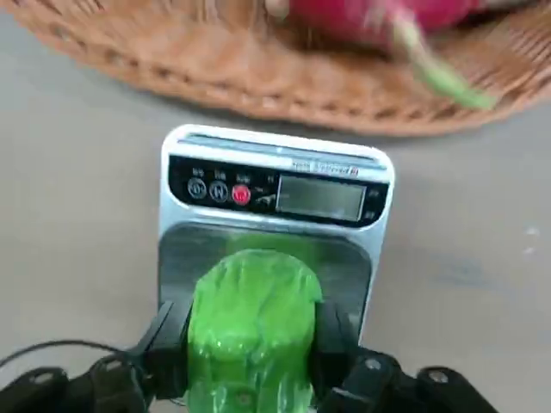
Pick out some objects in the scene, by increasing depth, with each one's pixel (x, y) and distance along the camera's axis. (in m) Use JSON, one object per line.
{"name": "pink dragon fruit", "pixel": [393, 26], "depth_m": 0.122}
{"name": "brown wicker basket", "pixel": [217, 53], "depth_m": 0.172}
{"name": "silver digital kitchen scale", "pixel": [325, 205], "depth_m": 0.211}

